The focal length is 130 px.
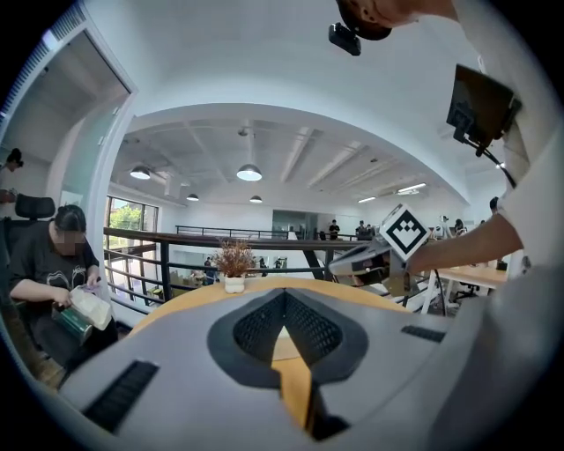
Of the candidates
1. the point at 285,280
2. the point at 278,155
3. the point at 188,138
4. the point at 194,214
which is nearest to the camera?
the point at 285,280

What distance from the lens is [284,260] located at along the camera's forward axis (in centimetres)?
509.7

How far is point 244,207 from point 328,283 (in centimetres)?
497.6

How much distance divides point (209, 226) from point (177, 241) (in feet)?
16.02

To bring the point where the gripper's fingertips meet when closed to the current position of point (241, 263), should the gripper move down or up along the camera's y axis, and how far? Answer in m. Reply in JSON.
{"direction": "down", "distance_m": 0.111}

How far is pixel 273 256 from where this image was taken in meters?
5.36

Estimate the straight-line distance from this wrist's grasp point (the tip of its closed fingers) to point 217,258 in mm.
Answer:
521

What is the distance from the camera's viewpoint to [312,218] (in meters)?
5.57

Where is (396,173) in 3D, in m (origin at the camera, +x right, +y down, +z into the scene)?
(3.748, -1.664, 3.396)

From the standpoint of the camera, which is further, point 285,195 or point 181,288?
point 285,195

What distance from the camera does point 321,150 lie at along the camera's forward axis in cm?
339.9

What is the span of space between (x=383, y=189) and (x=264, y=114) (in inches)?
211.56

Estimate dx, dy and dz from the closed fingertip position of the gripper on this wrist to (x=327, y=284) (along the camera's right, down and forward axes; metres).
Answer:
(0.252, 0.286, 0.586)

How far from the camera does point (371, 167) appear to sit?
3567 millimetres

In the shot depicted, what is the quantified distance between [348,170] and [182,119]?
452.8 centimetres

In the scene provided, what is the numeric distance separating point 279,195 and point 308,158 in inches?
79.35

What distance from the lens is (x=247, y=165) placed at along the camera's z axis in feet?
7.30

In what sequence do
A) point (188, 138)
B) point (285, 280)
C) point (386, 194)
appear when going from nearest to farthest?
point (285, 280)
point (188, 138)
point (386, 194)

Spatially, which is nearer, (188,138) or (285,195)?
(188,138)

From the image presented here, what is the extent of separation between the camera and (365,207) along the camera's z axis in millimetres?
5789

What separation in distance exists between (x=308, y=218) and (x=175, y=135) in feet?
17.26

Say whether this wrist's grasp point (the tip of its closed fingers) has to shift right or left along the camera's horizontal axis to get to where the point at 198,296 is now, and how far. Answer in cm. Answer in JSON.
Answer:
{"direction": "left", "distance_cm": 35.3}

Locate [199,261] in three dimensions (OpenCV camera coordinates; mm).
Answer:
(-3372, 1508, 4861)

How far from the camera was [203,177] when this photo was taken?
4.59m

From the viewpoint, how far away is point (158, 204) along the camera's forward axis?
393.3cm

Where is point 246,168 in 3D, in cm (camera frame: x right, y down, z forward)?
(-61.8, -98.4, 218.4)

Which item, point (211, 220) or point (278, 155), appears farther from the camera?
point (211, 220)
